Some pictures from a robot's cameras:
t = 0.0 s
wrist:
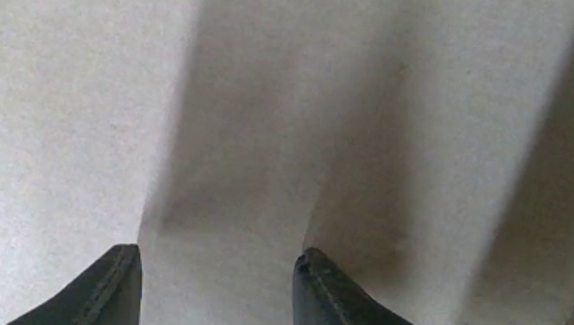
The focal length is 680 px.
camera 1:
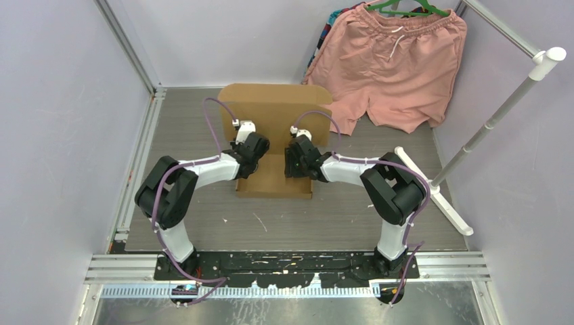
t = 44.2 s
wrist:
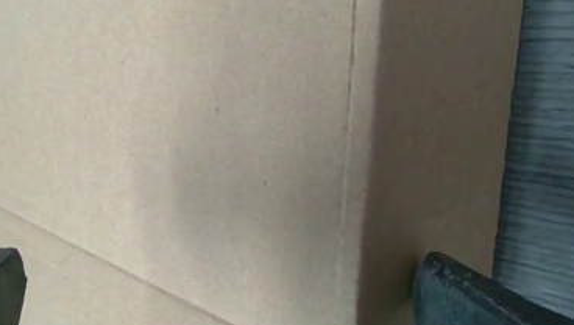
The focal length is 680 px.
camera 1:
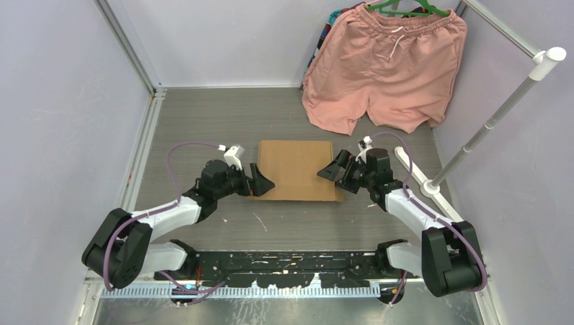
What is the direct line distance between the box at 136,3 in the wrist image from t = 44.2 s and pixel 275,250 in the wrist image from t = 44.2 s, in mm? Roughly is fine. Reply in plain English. About 73 millimeters apart.
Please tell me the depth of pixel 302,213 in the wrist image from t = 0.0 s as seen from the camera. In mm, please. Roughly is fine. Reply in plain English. It's roughly 146 millimeters from the lens.
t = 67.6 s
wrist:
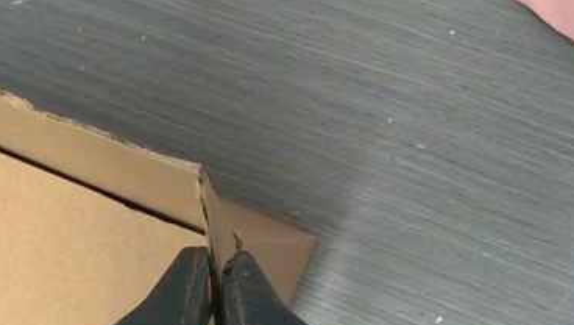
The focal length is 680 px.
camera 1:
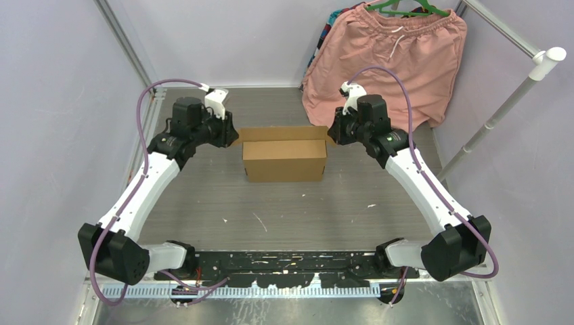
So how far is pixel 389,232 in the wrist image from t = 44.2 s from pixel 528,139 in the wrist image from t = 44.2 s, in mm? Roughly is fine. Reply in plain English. About 57 millimeters.
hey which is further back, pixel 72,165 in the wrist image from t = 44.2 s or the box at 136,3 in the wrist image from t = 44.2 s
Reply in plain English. It would be pixel 72,165 in the wrist image from t = 44.2 s.
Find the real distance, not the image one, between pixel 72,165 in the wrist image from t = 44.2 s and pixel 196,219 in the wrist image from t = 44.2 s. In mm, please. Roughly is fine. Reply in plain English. 61 millimeters
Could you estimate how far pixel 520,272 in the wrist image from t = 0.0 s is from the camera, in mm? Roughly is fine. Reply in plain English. It's roughly 140 millimeters from the lens.
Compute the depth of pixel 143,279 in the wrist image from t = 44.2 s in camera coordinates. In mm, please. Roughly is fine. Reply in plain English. Around 185 millimeters.
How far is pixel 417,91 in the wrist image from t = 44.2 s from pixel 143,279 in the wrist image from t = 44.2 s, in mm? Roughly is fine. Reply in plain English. Straight line: 93 millimeters.
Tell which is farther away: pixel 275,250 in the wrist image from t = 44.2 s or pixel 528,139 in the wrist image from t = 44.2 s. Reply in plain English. That's pixel 528,139 in the wrist image from t = 44.2 s.
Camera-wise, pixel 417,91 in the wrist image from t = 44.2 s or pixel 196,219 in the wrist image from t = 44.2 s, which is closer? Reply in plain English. Pixel 417,91 in the wrist image from t = 44.2 s is the nearer one.
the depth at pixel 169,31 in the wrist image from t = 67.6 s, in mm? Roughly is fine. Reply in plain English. Around 399 millimeters.
